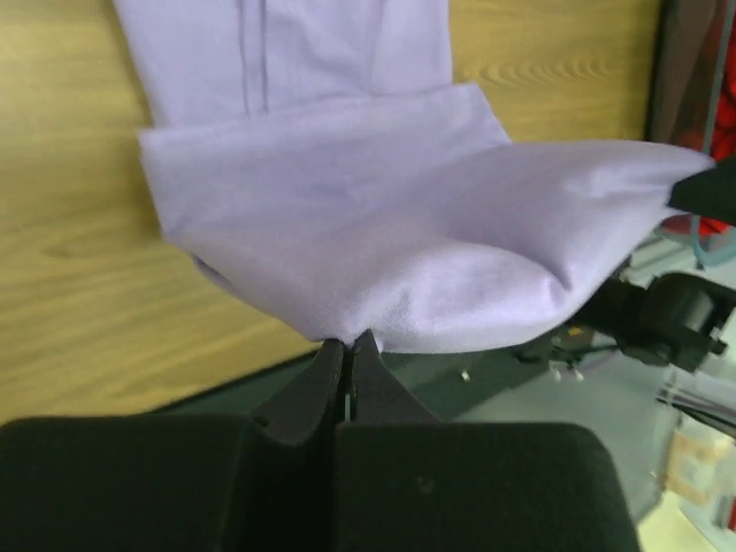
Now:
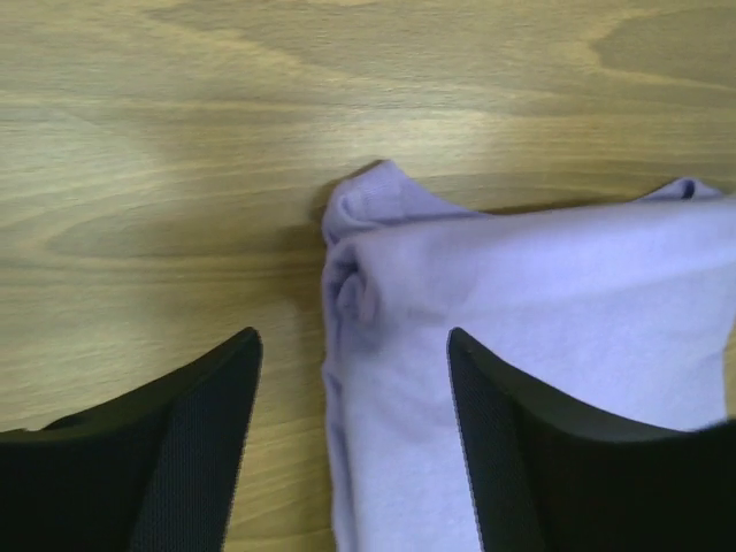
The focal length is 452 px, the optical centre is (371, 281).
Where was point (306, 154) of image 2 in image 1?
out of view
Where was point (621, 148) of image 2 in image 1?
out of view
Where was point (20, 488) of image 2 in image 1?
on the gripper
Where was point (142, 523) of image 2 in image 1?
on the gripper
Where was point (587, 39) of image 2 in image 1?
out of view
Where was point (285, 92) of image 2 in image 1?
out of view
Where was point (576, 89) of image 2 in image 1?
out of view
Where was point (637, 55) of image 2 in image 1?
out of view
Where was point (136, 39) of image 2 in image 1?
out of view
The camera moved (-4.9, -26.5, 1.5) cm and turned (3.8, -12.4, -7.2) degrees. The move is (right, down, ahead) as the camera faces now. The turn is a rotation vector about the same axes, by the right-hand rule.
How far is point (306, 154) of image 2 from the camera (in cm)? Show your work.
In image 1: out of view, so can't triangulate
Depth ≈ 18.0 cm
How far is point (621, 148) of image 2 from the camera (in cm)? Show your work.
In image 1: out of view, so can't triangulate
Depth ≈ 23.1 cm
